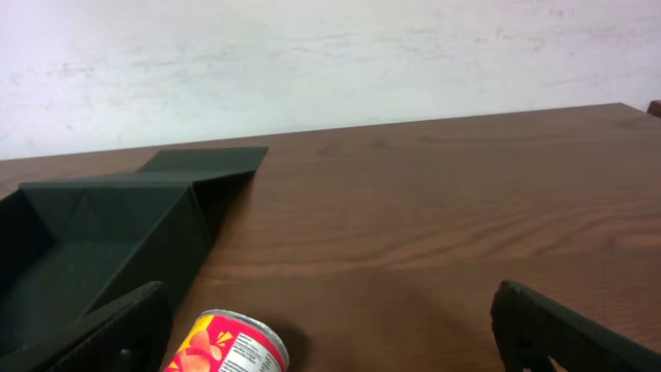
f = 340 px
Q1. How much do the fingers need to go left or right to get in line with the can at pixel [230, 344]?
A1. Probably 5.5 centimetres to the left.

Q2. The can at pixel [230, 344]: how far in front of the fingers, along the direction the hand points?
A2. About 6.3 centimetres.

